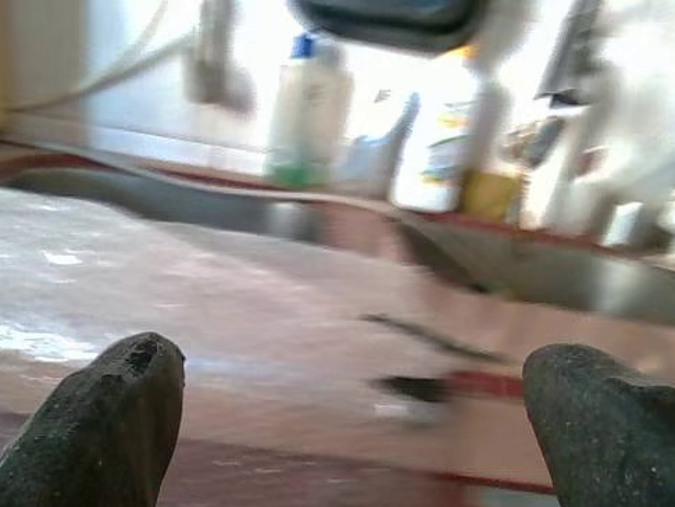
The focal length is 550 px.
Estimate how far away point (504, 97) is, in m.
0.79
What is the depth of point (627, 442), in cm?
7.0
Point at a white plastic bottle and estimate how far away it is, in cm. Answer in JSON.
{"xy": [432, 165], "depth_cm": 77.4}
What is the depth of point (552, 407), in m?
0.09
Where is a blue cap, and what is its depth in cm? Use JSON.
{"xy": [303, 47], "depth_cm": 74.0}
